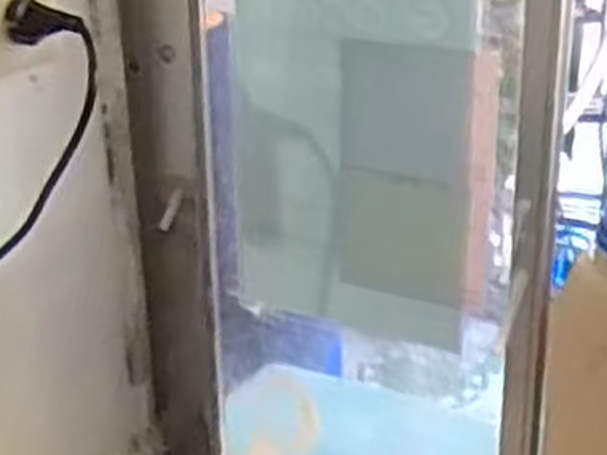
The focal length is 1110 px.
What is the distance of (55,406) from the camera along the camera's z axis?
0.944 meters

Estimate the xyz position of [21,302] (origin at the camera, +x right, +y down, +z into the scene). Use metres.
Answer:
(-0.227, 0.060, 0.882)

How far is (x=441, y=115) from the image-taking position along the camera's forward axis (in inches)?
32.60

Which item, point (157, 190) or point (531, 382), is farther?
point (157, 190)

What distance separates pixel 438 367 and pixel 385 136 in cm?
19.3

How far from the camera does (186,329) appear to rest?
100.4cm

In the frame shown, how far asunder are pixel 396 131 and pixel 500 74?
9.8 centimetres

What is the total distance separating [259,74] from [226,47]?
1.38 inches

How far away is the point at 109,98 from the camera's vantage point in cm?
91.0

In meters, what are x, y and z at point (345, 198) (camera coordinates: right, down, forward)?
(0.033, -0.023, 0.885)

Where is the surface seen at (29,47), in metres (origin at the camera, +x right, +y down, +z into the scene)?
(-0.191, -0.126, 0.768)

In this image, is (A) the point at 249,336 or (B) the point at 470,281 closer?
(B) the point at 470,281

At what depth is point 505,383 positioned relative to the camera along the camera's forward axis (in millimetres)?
862

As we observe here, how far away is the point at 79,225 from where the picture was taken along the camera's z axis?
3.022 ft

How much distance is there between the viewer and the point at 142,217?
96.2 centimetres

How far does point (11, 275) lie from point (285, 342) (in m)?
0.242

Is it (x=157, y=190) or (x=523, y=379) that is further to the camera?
(x=157, y=190)

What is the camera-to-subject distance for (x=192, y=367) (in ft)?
3.331

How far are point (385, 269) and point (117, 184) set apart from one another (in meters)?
0.243

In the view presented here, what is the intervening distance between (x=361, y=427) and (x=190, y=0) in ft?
1.253

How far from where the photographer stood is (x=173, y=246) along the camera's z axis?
3.186 feet
